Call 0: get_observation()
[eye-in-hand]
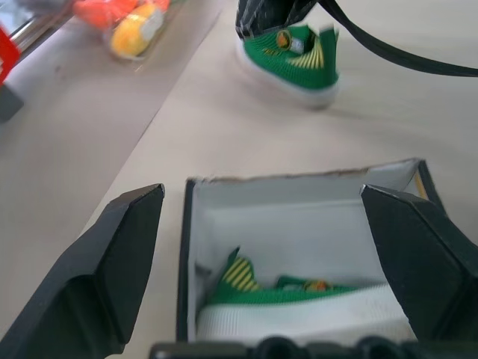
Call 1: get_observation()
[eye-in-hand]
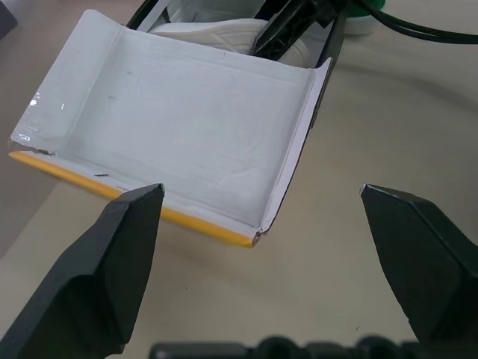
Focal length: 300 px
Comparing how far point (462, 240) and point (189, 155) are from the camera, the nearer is point (462, 240).
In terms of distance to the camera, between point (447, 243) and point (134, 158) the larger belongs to point (134, 158).
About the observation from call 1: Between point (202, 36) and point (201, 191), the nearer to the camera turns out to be point (201, 191).
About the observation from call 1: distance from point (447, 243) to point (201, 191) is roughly 15.3 cm
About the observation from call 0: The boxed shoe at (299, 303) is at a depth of 17.1 cm.
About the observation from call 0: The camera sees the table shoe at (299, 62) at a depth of 32.8 cm.
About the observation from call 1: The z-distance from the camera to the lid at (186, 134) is 21.6 cm.
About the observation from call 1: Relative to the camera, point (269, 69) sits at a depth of 22.0 cm.
